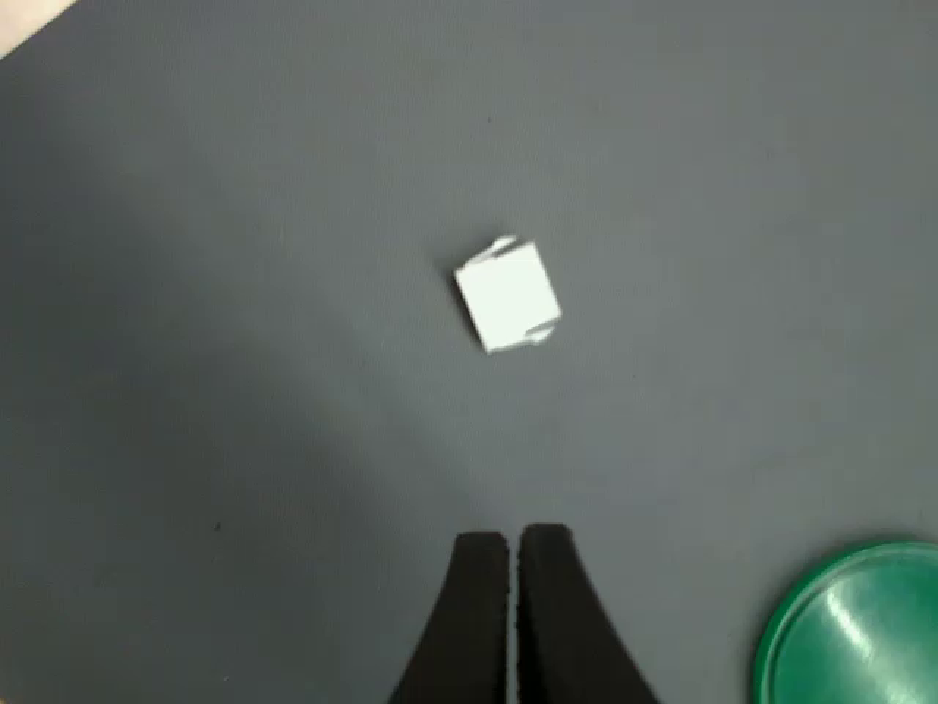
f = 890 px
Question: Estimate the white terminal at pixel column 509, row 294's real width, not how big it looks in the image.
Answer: approximately 26 mm

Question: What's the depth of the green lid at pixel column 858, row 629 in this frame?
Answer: approximately 277 mm

